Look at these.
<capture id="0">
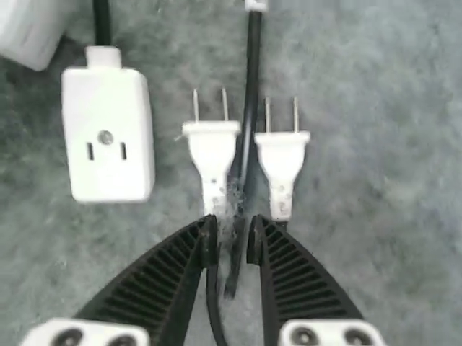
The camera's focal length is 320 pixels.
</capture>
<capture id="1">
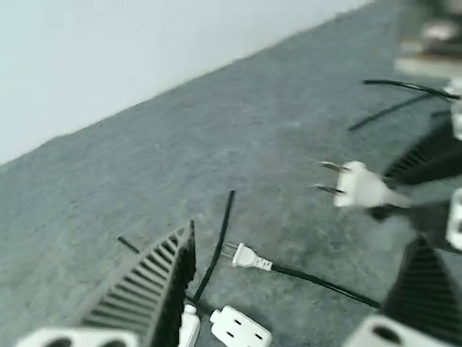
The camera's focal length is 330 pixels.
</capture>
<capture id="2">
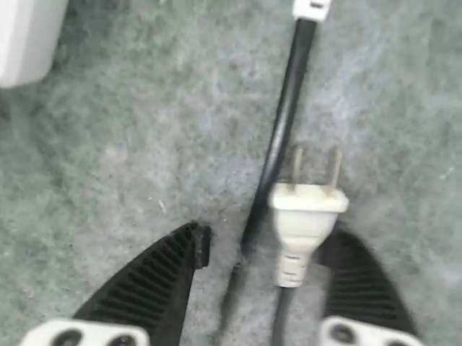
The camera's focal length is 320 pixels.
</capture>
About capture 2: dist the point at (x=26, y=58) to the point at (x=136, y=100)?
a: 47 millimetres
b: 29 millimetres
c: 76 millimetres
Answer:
b
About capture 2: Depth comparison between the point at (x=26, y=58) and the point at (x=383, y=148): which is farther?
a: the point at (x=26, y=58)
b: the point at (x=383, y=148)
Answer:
b
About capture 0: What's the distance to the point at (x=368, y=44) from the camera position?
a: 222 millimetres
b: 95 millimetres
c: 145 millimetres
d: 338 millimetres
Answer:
c
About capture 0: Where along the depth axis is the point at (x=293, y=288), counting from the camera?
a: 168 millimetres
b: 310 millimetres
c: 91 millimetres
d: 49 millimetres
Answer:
c
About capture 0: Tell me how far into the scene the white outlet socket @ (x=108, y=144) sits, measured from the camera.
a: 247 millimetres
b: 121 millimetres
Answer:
b
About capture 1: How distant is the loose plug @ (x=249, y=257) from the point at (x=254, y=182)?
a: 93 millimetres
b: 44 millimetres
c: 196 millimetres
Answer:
a
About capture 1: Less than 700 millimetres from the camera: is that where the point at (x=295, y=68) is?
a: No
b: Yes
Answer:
b
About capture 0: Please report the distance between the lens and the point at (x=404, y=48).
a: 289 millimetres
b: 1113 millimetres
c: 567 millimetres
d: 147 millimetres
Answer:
d
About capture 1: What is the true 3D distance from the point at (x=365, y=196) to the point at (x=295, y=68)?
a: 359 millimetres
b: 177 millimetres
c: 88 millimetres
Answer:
a
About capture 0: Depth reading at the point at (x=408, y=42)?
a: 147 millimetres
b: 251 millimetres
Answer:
a
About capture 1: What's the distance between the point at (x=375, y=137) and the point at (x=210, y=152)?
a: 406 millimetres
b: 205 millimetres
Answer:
b
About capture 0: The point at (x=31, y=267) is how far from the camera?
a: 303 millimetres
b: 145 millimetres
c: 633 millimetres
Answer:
b
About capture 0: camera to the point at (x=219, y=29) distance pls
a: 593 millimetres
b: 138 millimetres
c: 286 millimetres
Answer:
b
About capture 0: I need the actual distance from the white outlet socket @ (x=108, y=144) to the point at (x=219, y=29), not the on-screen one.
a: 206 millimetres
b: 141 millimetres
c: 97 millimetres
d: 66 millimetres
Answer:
d
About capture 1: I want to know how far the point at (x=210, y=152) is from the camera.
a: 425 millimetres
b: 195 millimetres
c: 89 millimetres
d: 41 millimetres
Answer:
a
